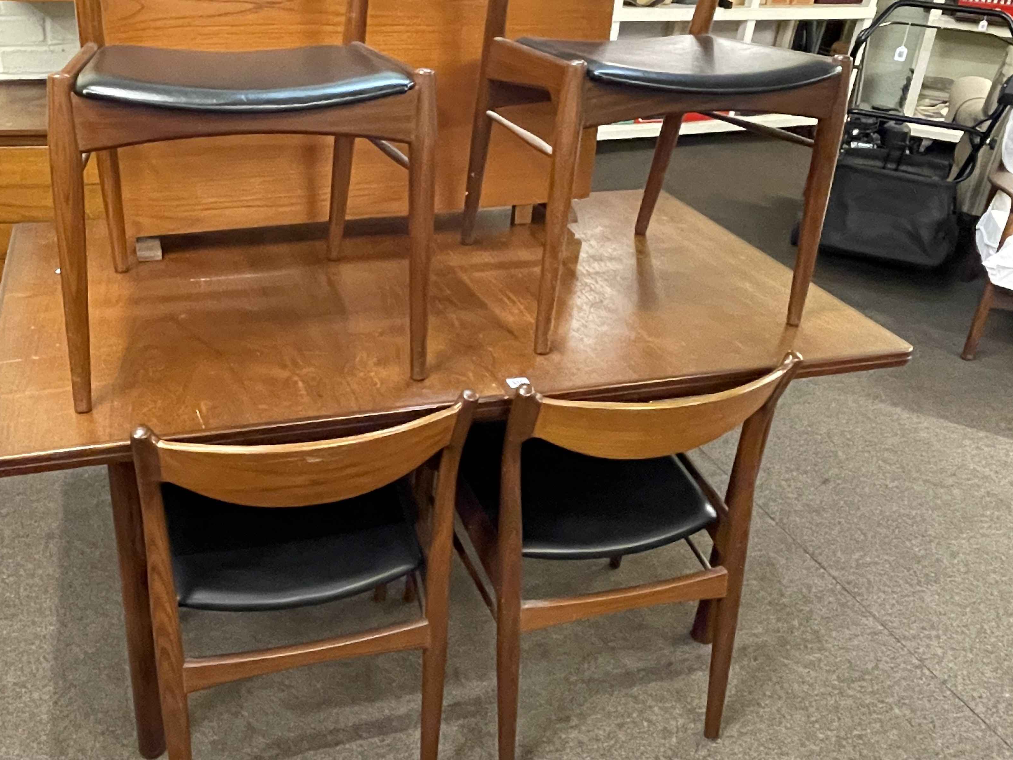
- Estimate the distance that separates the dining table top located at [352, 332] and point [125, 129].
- 1.7 ft.
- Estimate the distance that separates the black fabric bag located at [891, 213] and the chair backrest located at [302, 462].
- 8.4 ft.
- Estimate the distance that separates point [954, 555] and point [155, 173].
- 5.5 ft.
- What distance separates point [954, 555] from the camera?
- 7.8 ft.
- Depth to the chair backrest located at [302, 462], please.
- 4.9 ft.
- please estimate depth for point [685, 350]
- 6.4 ft.
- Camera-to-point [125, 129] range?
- 5.2 ft.
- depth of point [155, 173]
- 6.9 ft.
